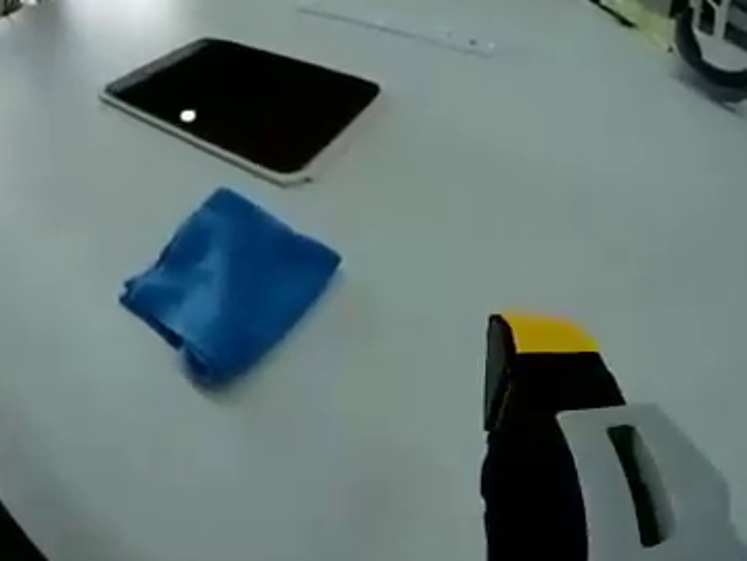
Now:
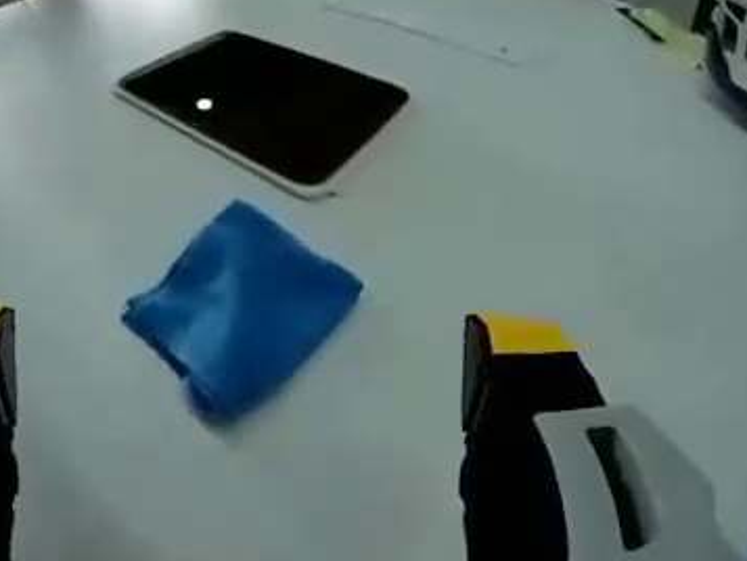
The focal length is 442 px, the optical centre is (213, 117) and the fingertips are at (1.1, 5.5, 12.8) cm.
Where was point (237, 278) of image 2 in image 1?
[225, 258]
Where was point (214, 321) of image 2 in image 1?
[205, 297]
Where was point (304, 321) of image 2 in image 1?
[288, 293]
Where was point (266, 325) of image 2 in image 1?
[254, 298]
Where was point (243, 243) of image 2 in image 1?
[230, 227]
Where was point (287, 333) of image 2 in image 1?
[273, 305]
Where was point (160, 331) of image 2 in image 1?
[155, 309]
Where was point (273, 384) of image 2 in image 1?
[261, 349]
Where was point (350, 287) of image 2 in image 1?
[329, 261]
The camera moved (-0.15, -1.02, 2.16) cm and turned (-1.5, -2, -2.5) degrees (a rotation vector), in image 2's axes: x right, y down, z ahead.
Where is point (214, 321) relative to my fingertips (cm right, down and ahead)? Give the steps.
In image 1: (205, 297)
Lens distortion: too large to triangulate
Depth ~ 18.9 cm
Right of the camera ~ 0.1 cm
Down from the camera ~ 9.4 cm
From the fingertips = (right, down, depth) - fingertips = (0.1, 9.4, 18.9) - (1.1, 5.5, 12.8) = (-1.0, 3.9, 6.1) cm
Between the fingers? no
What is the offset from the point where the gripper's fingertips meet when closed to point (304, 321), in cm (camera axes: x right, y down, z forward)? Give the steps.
In image 1: (288, 293)
Lens distortion: too large to triangulate
Depth ~ 19.0 cm
Right of the camera ~ 4.3 cm
Down from the camera ~ 9.6 cm
From the fingertips = (right, down, depth) - fingertips = (4.3, 9.6, 19.0) - (1.1, 5.5, 12.8) = (3.2, 4.1, 6.2) cm
Between the fingers? no
